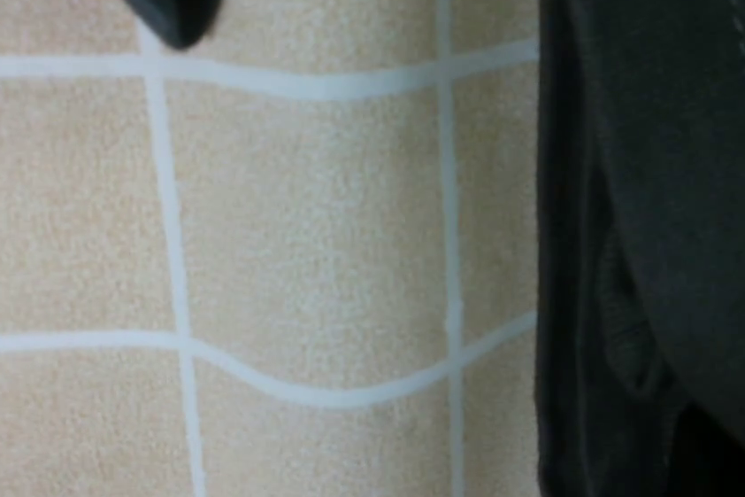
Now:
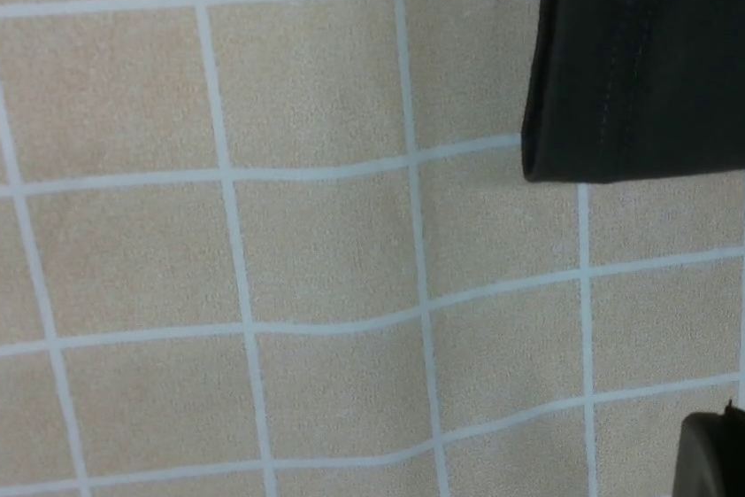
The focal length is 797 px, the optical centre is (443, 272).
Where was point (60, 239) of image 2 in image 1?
out of view
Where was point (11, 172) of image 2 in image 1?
out of view
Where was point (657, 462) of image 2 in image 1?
out of view
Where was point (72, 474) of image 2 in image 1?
out of view
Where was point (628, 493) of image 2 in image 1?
out of view
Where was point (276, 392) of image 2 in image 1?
out of view
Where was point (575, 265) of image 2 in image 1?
out of view
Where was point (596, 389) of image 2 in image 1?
out of view
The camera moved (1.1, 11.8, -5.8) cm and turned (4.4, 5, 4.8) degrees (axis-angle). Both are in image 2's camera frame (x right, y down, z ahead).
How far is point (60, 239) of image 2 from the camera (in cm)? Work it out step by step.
In image 1: out of view, so can't triangulate
Depth ~ 19.2 cm
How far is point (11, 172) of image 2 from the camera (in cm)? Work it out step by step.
In image 1: out of view, so can't triangulate
Depth ~ 18.5 cm
